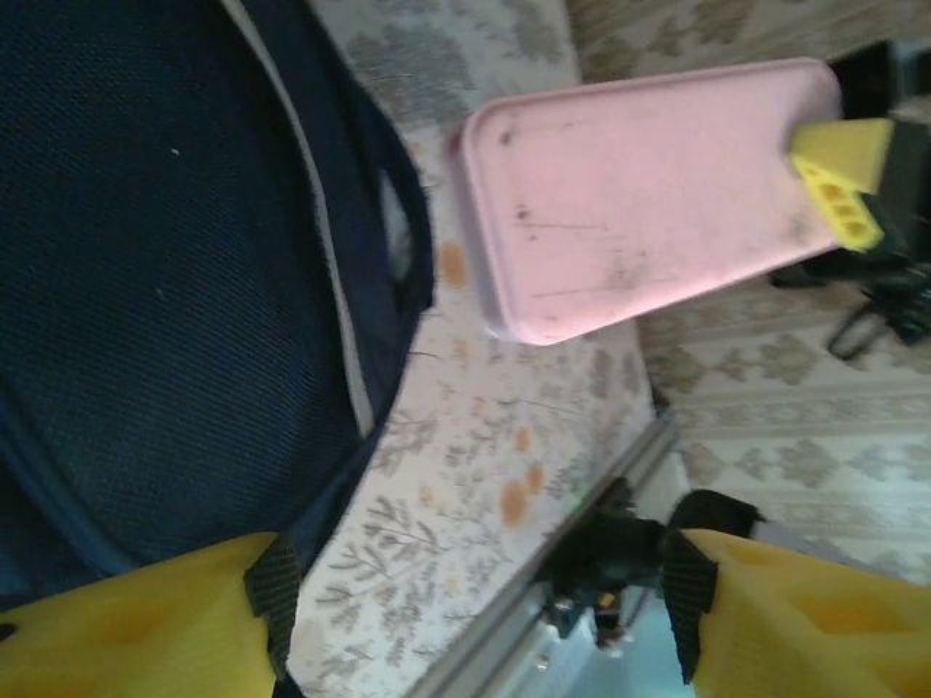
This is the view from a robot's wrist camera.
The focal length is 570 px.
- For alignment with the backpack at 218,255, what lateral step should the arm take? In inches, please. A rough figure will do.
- Should be 3 in to the left.
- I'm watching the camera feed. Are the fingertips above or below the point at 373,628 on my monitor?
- In the frame, the fingertips are above the point at 373,628.
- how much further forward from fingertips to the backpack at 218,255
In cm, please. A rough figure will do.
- Roughly 10 cm ahead of the tips.
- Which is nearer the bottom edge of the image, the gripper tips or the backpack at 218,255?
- The gripper tips are closer to the bottom edge than the backpack at 218,255.
